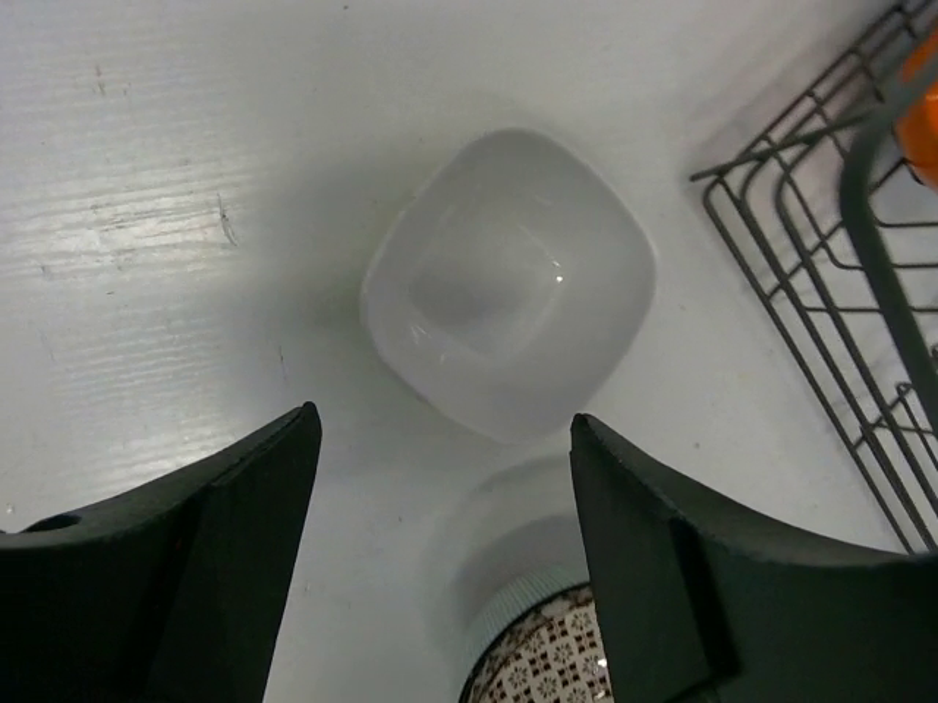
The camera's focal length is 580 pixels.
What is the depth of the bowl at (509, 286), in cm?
25.5
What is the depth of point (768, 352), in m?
0.302
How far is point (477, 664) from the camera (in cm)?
21.1
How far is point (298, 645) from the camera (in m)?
0.257
